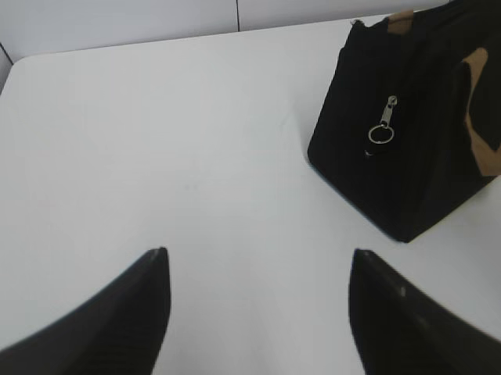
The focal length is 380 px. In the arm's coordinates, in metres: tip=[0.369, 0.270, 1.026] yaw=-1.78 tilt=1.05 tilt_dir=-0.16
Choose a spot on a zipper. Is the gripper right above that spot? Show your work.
Zipper: at (383, 123)
Spot straight below the gripper: below the image
Offset right in the image ~ 0.112 m
Offset up in the image ~ 0.224 m
Image right, in the arm's axes = (cos(yaw), sin(yaw)) = (cos(-1.78), sin(-1.78)) = (-0.208, -0.978)
Image up, in the arm's axes = (-sin(yaw), cos(yaw)) = (0.978, -0.208)
Move = offset right * image right + offset up * image up = 0.112 * (-0.208, -0.978) + 0.224 * (0.978, -0.208) = (0.196, -0.156) m
Target = tip + move = (0.369, 0.270) + (0.196, -0.156) = (0.565, 0.114) m
Length of the move = sqrt(0.196**2 + (-0.156)**2) = 0.251 m
Lined up (within 0.02 m)? 0.251 >= 0.02, so no
